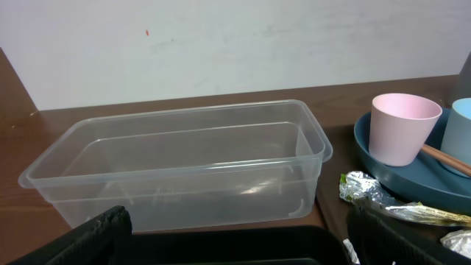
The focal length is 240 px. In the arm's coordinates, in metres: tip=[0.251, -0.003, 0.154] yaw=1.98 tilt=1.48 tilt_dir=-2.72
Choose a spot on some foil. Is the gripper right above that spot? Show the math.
Foil: at (455, 241)
Spot straight below the gripper: below the picture
Error right in the picture ≈ 0.192 m
Error up in the picture ≈ 0.070 m
Picture right, in the arm's axes = (cos(yaw), sin(yaw)) = (cos(1.98), sin(1.98)) = (-0.398, 0.917)
Picture up, in the arm's axes = (-sin(yaw), cos(yaw)) = (-0.917, -0.398)
Move = error right · picture right + error up · picture up = 0.192 · (-0.398, 0.917) + 0.070 · (-0.917, -0.398) = (-0.141, 0.148) m
Target = tip + move = (0.251, -0.003) + (-0.141, 0.148) = (0.110, 0.145) m
Distance to move = √((-0.141)² + 0.148²) = 0.204 m
Lined up (within 0.02 m)? 0.204 ≥ 0.02, so no
